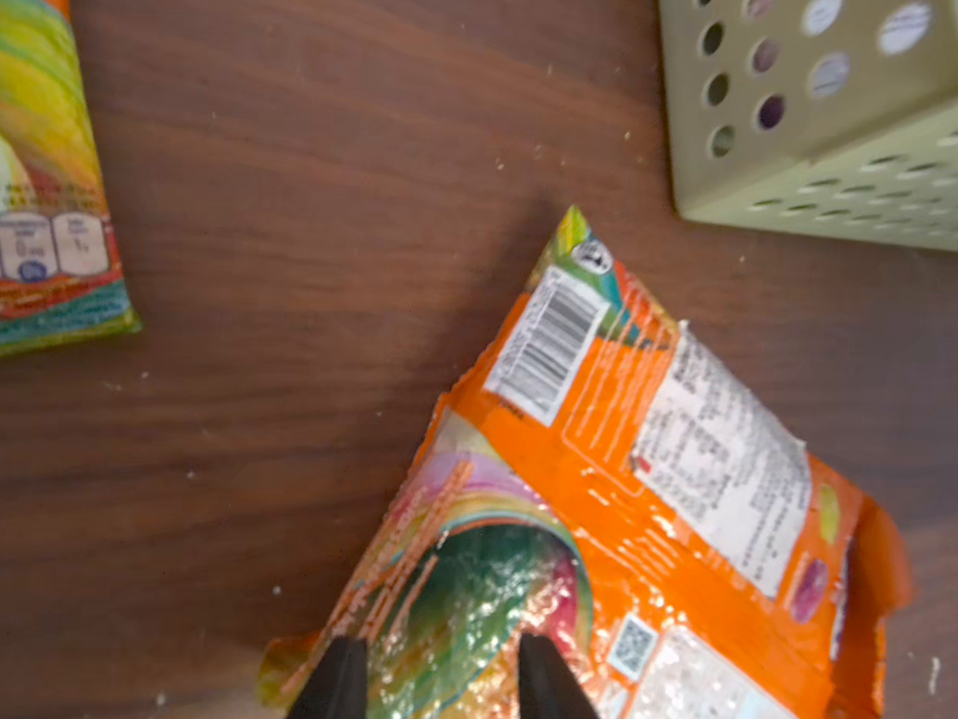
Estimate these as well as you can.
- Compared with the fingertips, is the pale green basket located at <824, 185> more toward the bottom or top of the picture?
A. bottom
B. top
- B. top
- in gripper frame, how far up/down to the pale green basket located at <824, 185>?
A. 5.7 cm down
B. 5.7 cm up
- B. 5.7 cm up
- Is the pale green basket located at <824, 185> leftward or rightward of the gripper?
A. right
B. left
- A. right
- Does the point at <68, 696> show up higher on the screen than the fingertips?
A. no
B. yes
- A. no
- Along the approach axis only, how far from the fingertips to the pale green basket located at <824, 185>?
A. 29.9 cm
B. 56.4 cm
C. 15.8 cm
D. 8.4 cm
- D. 8.4 cm
